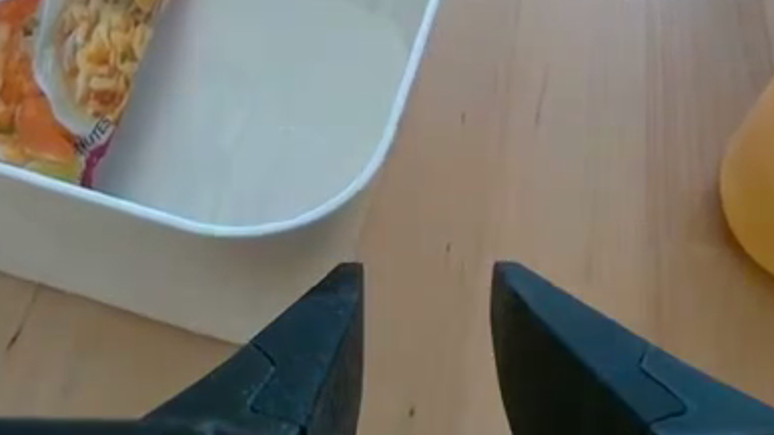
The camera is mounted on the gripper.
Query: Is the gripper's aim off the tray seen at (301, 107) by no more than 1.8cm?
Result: No
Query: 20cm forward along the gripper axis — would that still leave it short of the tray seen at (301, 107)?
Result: No
